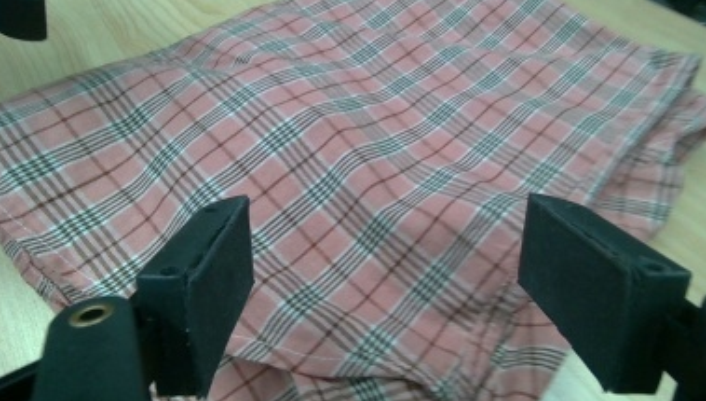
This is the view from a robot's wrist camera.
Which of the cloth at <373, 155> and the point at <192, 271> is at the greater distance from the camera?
the cloth at <373, 155>

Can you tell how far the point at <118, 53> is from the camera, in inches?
11.3 in

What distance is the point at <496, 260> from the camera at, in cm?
16.9 cm

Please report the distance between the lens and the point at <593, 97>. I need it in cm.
24.2 cm

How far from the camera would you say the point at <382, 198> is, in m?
0.181 m

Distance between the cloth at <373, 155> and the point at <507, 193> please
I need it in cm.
6.5 cm

